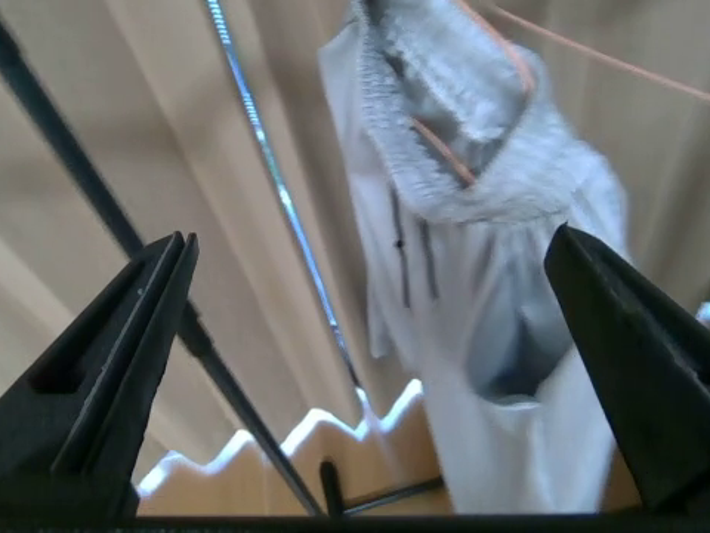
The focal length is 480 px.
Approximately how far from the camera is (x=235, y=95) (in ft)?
1.625

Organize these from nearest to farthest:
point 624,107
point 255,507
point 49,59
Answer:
point 49,59 → point 624,107 → point 255,507

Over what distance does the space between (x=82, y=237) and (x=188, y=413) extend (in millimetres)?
490

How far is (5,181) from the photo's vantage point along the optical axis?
51.9cm

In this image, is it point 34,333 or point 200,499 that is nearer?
point 34,333

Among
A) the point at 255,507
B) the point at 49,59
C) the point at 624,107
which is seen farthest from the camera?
the point at 255,507

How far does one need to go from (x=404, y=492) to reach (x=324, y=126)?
797 mm

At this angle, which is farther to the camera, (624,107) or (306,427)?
(306,427)

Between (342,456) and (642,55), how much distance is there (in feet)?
3.032

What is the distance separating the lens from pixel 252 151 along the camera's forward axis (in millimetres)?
548

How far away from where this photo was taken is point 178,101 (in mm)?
492

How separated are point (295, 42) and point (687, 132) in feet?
1.787

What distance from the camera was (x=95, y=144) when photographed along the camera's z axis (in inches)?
20.17

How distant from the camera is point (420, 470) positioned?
1032mm

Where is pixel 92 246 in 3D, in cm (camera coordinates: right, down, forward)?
(-34.3, -2.6, 60.5)

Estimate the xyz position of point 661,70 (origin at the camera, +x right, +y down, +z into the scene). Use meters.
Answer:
(0.370, -0.237, 0.583)

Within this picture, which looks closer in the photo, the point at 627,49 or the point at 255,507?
the point at 627,49

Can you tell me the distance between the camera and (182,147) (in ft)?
1.750

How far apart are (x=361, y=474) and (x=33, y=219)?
0.817m

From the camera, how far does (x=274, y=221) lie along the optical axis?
62.8 centimetres

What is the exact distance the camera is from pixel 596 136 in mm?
638

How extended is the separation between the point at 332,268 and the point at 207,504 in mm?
699

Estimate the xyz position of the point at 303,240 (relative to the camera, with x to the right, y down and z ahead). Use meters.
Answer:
(-0.071, -0.036, 0.656)
